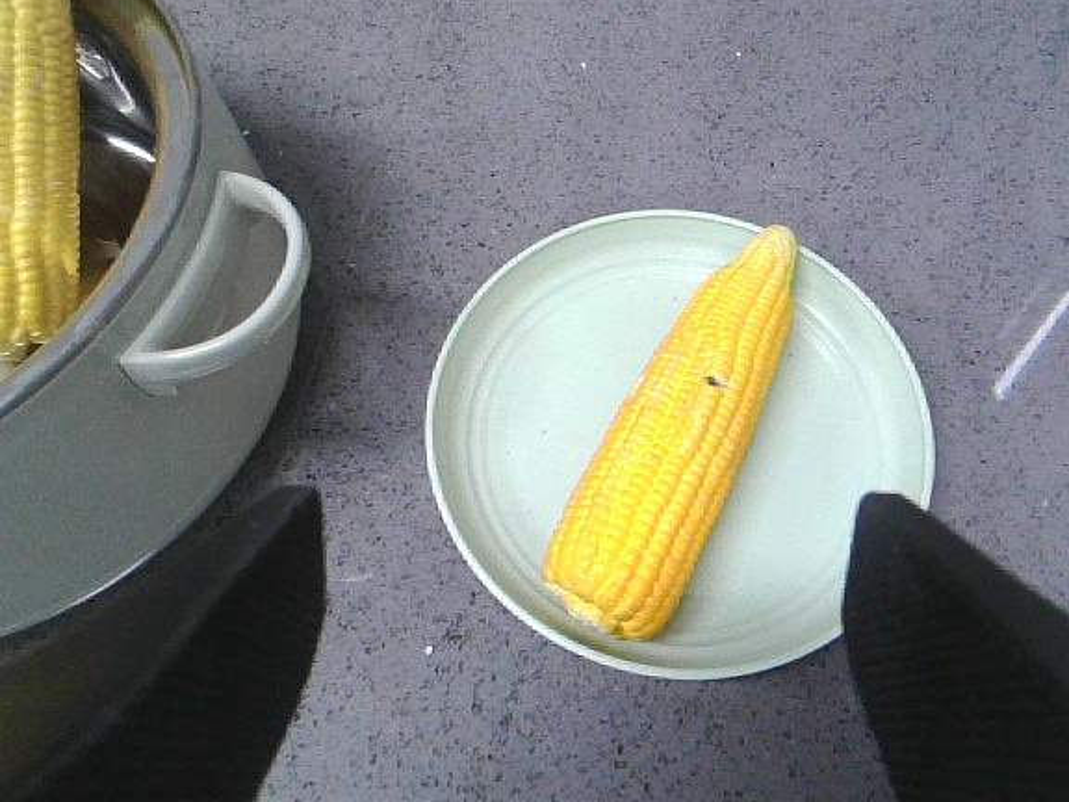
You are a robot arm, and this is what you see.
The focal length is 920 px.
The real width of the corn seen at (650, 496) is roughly 47 millimetres.
